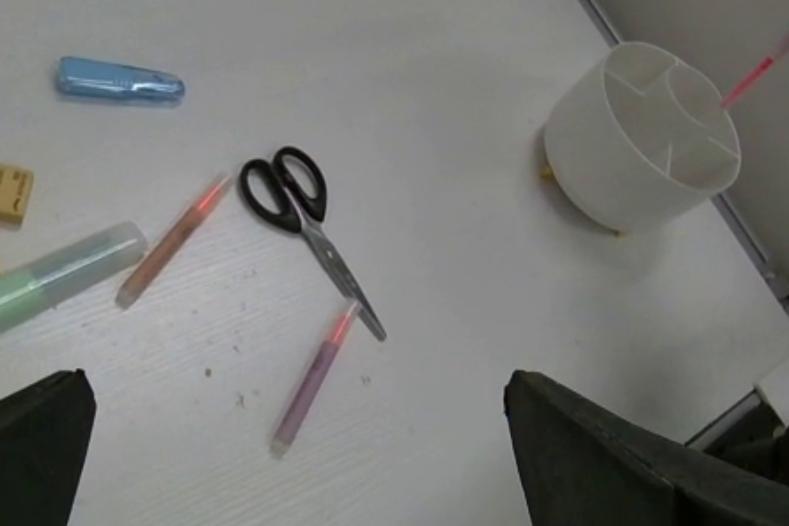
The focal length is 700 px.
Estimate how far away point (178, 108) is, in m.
0.494
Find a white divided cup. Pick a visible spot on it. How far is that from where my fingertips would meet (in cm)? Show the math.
Where the fingertips would meet: at (298, 385), depth ≈ 14.9 cm
White divided cup: at (642, 140), depth ≈ 57.8 cm
Forward = object depth − fingertip depth = 57.8 − 14.9 = 42.9 cm
Right of the fingertips ≈ 27.1 cm
Down from the fingertips ≈ -15.8 cm
Straight-line distance = √(forward² + right² + down²) = √(42.9² + 27.1² + (-15.8)²) = 53.1 cm
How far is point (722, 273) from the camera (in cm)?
66.8
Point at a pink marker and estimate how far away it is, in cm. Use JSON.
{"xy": [307, 392], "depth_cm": 44.6}
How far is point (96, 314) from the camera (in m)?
0.415
